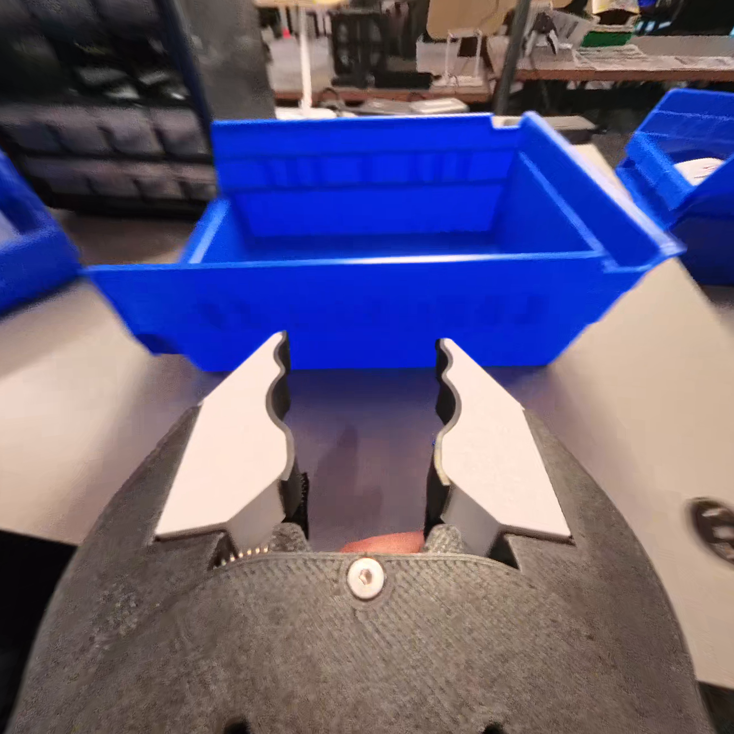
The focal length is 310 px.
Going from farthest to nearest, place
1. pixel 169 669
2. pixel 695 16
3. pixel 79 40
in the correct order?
pixel 695 16 > pixel 79 40 > pixel 169 669

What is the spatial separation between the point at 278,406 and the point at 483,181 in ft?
1.021

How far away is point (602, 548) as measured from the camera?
5.9 cm

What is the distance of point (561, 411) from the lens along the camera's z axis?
0.209 meters

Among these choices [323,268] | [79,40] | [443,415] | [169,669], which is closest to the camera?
[169,669]

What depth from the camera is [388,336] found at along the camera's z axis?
0.195m

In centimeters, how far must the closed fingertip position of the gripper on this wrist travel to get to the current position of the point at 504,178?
25.9

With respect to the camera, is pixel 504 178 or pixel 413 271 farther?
pixel 504 178

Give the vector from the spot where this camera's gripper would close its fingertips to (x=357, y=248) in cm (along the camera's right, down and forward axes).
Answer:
(-0.9, -11.0, 17.1)

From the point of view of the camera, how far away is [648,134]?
1.563 ft

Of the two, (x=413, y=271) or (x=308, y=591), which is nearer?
(x=308, y=591)

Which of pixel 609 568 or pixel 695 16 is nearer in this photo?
pixel 609 568

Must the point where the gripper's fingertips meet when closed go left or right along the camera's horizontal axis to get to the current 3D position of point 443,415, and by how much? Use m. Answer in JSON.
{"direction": "right", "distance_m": 0.028}

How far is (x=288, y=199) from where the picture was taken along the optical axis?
31.2cm

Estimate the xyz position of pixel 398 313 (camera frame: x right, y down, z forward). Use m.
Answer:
(0.018, -0.031, 0.177)

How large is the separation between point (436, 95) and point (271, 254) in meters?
1.566

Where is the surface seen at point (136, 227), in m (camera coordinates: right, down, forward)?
(-0.274, -0.166, 0.366)

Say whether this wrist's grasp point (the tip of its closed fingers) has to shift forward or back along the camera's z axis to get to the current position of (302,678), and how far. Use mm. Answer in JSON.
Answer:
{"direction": "back", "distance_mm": 112}

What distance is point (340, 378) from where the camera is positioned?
23.0cm

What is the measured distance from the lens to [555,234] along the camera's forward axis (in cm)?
22.5

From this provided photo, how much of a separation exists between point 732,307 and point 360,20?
191.9 cm

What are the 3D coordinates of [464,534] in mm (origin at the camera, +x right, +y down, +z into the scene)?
(22, 38, 70)

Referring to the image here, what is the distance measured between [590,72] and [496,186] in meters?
1.588

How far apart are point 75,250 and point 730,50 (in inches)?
101.04

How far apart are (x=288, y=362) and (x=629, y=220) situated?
0.644 ft

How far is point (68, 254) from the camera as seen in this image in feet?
0.938

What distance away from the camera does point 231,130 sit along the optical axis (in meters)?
0.270
